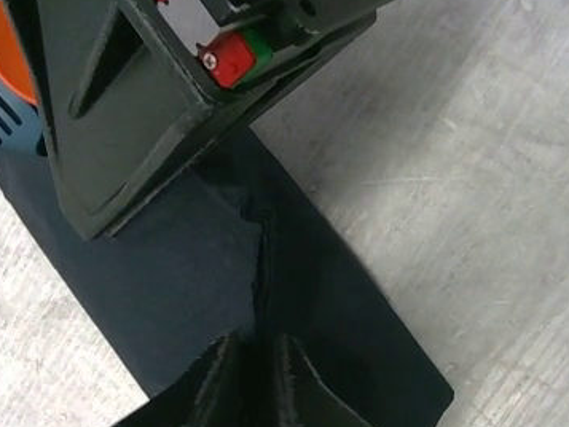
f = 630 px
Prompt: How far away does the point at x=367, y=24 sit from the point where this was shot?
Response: 130 mm

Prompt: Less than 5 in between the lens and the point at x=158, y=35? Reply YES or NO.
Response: YES

